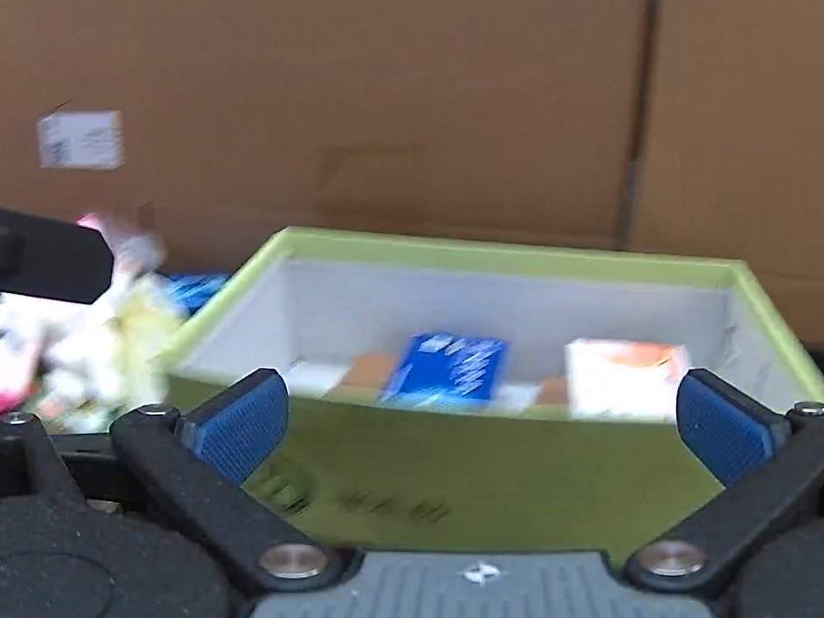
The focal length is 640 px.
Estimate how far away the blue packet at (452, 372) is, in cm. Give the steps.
Real size ≈ 5.6 cm
Endpoints: (397, 365), (499, 378)
Apparent size = √((499 − 397)² + (378 − 365)²) = 103 px
Depth = focal length × real size ÷ apparent size = 640 × 5.6 ÷ 103 = 34.8 cm
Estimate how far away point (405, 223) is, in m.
0.41
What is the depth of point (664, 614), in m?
0.05
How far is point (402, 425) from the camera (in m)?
0.22
